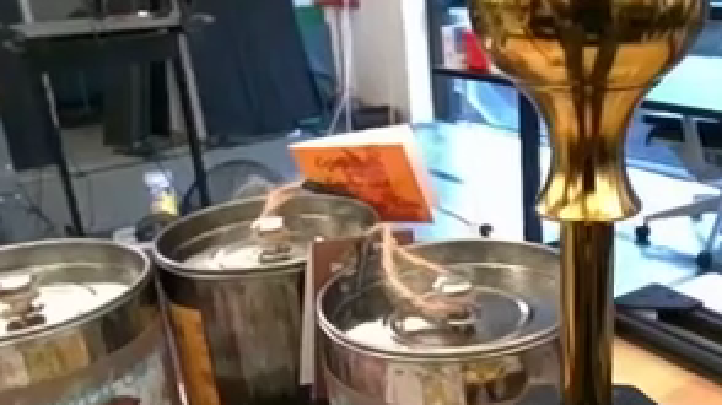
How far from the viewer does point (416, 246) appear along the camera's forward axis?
0.237m

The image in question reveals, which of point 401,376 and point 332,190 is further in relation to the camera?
point 332,190

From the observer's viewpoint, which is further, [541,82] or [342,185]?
[342,185]

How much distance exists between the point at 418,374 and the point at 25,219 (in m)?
3.224

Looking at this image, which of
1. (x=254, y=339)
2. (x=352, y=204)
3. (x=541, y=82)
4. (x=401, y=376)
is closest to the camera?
(x=541, y=82)

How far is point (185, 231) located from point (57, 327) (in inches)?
2.78

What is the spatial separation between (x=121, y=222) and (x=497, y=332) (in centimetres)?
345.2

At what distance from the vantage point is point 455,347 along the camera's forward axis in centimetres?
18.7

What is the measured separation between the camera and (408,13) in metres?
5.003

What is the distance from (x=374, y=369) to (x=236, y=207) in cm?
12.7

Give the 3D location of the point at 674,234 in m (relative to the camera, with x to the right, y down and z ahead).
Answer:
(1.312, 0.126, 3.178)

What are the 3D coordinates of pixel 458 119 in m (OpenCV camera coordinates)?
(0.602, -0.503, 4.868)

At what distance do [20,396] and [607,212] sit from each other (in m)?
0.187

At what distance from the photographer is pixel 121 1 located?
3388 mm

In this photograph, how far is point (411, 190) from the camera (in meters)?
0.286

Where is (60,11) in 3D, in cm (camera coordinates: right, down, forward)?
(-118.2, -75.8, 354.6)

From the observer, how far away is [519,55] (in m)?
0.084

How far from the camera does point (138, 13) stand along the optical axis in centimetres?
338.5

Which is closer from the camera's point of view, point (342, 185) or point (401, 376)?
point (401, 376)

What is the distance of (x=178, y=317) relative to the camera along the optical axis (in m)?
0.261

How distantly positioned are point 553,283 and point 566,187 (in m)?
0.129

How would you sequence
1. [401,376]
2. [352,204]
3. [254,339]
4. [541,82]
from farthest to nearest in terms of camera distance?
[352,204] → [254,339] → [401,376] → [541,82]

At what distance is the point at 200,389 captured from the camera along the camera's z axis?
26.5cm
